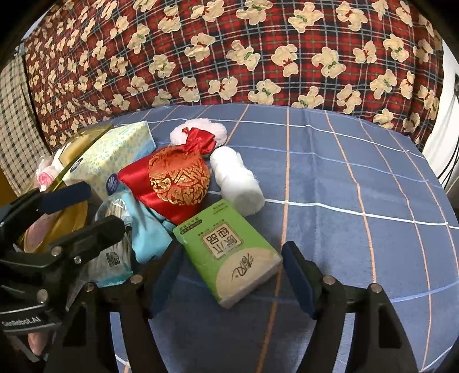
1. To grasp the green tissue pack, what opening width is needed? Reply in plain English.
Around 0.05 meters, I'd say.
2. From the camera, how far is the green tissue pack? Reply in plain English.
Roughly 0.11 meters from the viewpoint.
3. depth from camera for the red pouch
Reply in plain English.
The red pouch sits about 0.14 meters away.
